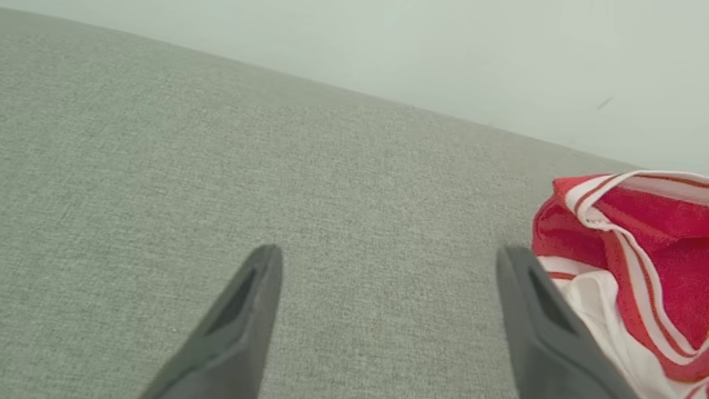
Which object, the spot at pixel (130, 248) or the spot at pixel (558, 86), has more distance to the camera? -> spot at pixel (558, 86)
What is the distance between the camera and the spot at pixel (14, 253)? (Unit: mm) -> 213
Of the spot at pixel (415, 209) and the spot at pixel (486, 11), which has the smaller depth? -> spot at pixel (415, 209)
How far is the spot at pixel (394, 390) located from the spot at pixel (14, 253)? (Unit: mm) -> 156
From where the camera sits, does the spot at pixel (394, 390) lie nearer than the spot at pixel (108, 95)? Reply YES or NO. -> YES
